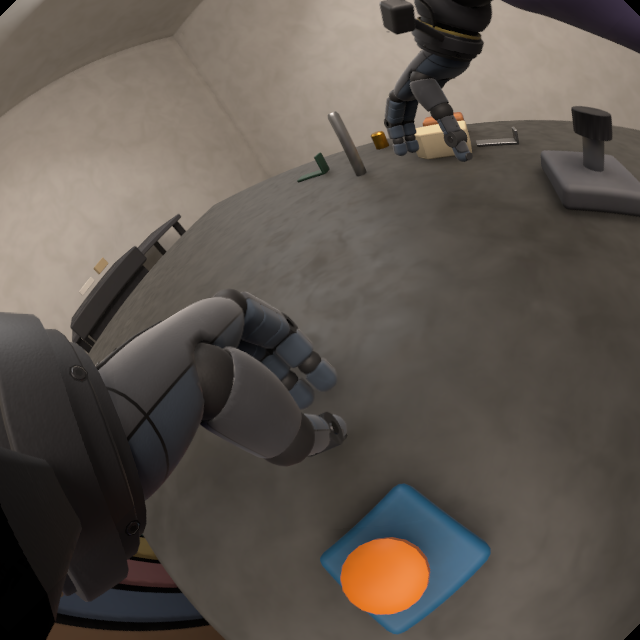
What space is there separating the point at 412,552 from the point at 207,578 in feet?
0.55

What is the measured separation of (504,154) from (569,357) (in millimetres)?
357

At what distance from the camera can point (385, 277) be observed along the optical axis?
235 mm

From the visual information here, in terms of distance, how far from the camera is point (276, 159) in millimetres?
4590

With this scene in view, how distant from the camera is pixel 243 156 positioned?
4441 millimetres

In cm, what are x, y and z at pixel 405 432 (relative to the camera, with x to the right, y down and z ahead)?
(5.0, 6.6, 14.1)

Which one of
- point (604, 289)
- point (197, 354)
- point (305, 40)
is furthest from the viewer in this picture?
point (305, 40)

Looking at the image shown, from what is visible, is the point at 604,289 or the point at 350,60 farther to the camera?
the point at 350,60

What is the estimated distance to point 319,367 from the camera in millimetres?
150

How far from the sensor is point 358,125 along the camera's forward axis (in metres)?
3.43

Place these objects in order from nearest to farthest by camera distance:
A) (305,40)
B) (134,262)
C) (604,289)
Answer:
1. (604,289)
2. (134,262)
3. (305,40)

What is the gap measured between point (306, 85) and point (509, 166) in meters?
4.55

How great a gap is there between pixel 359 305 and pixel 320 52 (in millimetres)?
4567

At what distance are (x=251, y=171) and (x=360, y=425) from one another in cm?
560.9

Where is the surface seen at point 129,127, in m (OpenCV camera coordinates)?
(-2.948, -2.979, 2.586)

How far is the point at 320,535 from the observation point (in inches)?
4.69

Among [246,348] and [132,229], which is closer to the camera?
[246,348]

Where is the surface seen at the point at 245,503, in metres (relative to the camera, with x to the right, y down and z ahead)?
(-0.052, 0.129, 0.151)

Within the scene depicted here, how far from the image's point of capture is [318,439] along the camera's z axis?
0.10m

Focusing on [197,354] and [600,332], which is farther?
[600,332]

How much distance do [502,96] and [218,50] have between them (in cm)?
466.2

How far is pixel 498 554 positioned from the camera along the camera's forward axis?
71mm

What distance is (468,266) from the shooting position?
0.20 m
